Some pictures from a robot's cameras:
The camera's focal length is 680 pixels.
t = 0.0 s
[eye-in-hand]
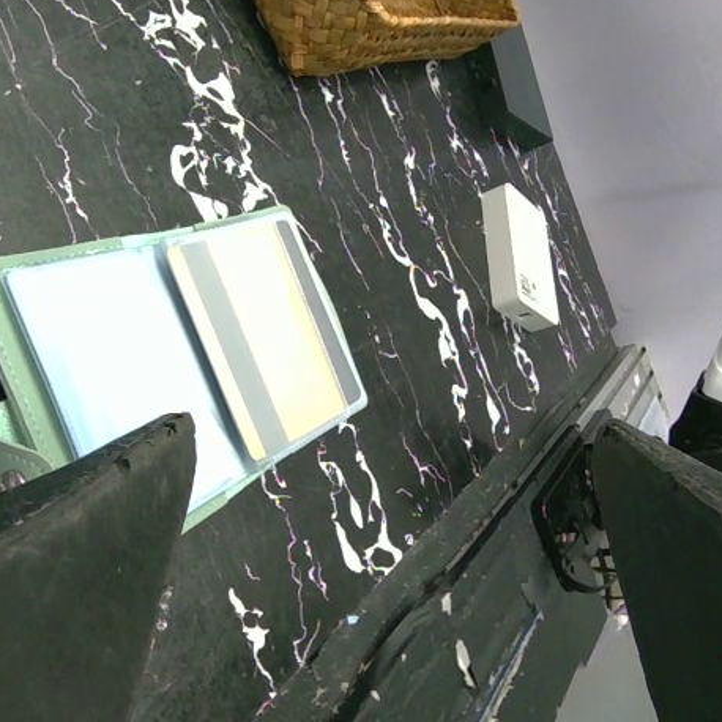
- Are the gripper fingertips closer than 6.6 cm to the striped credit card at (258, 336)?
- No
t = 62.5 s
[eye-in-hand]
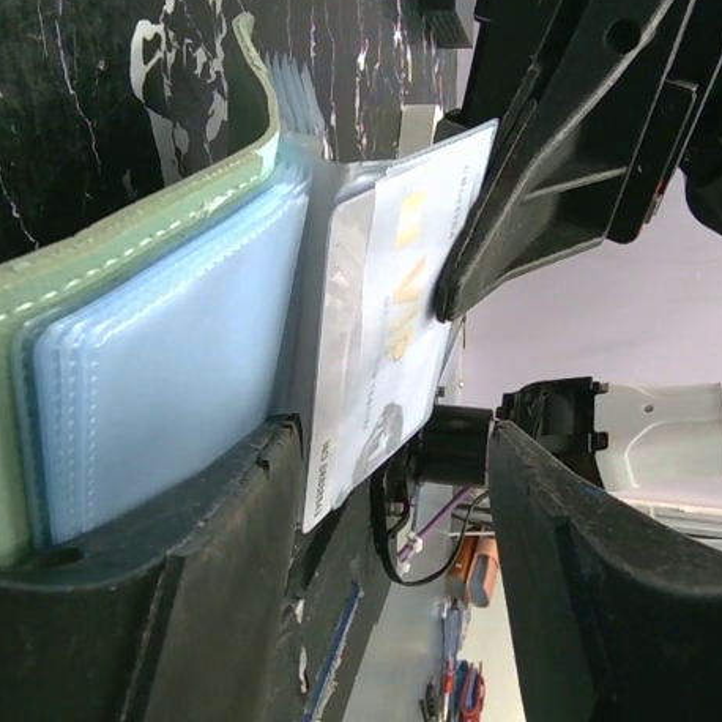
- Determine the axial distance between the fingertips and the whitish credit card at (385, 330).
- 1.8 cm
